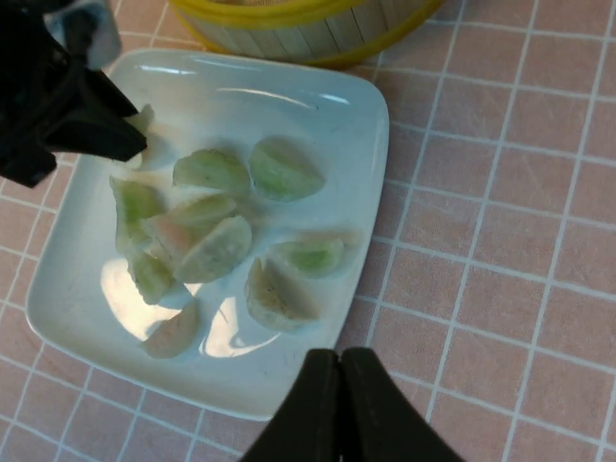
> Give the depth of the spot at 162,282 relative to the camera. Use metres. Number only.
0.408
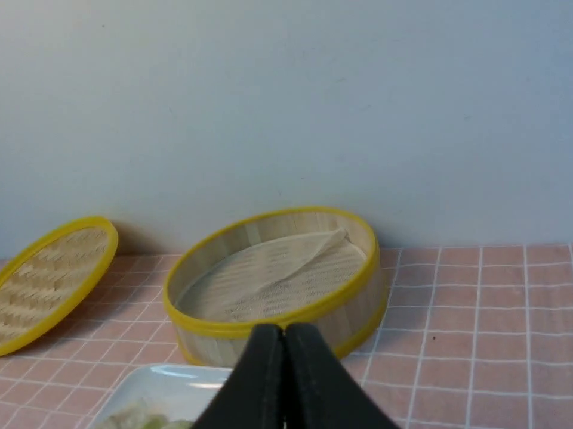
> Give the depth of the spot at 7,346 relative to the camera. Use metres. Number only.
0.702
